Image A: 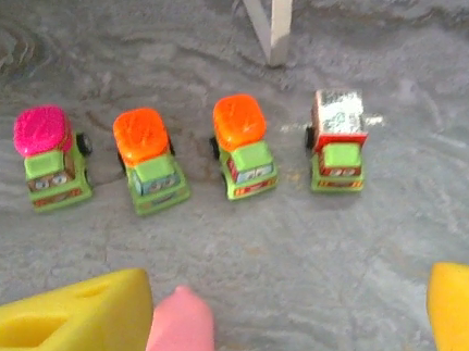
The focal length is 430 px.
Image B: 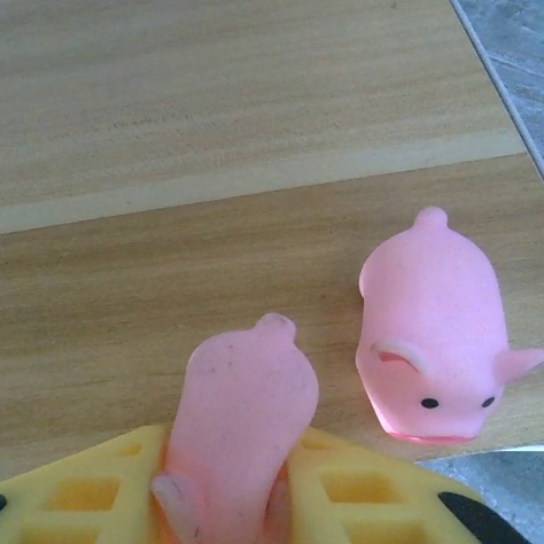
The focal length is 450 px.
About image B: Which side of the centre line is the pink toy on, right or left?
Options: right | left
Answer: right
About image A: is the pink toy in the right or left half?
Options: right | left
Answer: left
